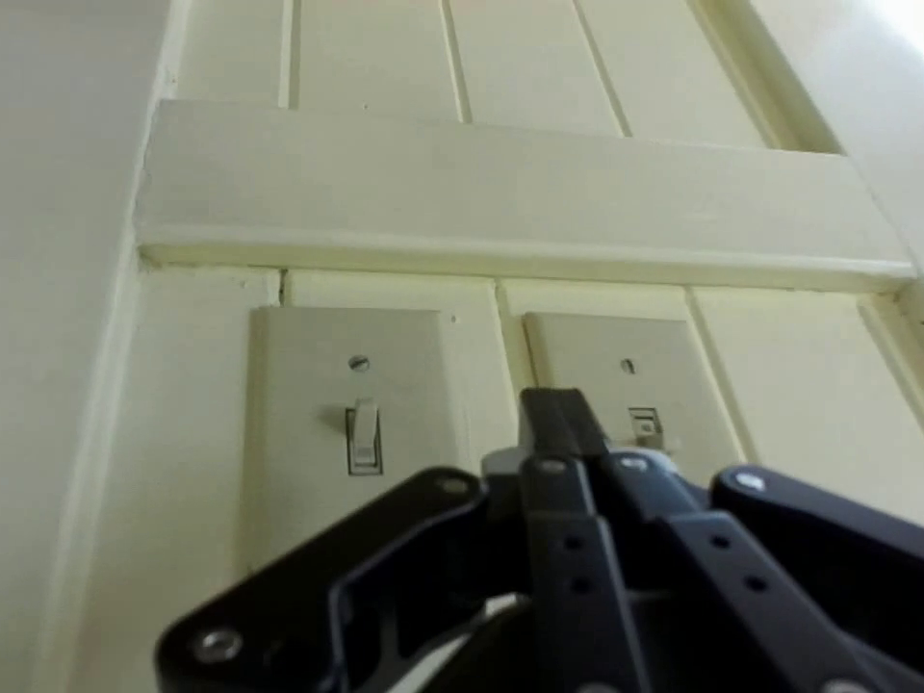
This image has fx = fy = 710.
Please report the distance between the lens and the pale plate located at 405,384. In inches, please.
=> The pale plate located at 405,384 appears at a camera distance of 9 inches.
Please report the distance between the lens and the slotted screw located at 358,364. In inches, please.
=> The slotted screw located at 358,364 appears at a camera distance of 9 inches.
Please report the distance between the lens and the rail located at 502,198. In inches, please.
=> The rail located at 502,198 appears at a camera distance of 11 inches.
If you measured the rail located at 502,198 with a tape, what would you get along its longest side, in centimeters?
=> Judging from the image, the rail located at 502,198 is about 31 centimeters long.
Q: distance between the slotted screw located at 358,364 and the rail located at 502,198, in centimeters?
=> The actual distance between the slotted screw located at 358,364 and the rail located at 502,198 is close to 9 centimeters.
